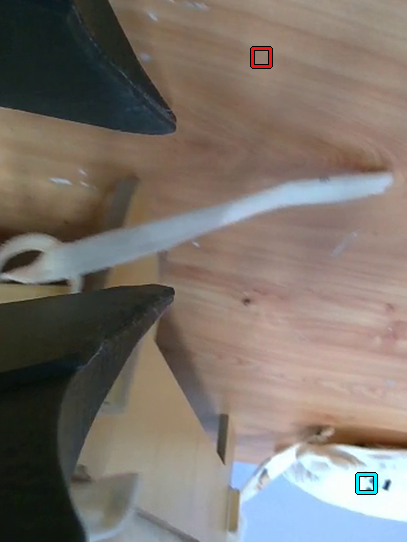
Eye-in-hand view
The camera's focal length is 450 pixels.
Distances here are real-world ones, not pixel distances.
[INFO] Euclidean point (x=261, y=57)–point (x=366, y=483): 424 millimeters
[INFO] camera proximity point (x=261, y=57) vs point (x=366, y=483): point (x=261, y=57)
